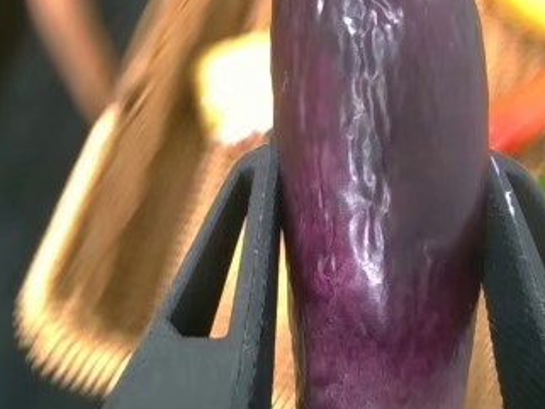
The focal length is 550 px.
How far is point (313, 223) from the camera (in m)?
0.098
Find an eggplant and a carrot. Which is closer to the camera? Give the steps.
Eggplant: at (377, 48), depth ≈ 9.3 cm
Carrot: at (539, 102), depth ≈ 28.3 cm
Compare the depths: 9.3 < 28.3
Answer: eggplant
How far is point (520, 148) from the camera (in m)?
0.284
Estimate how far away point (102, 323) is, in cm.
22.1
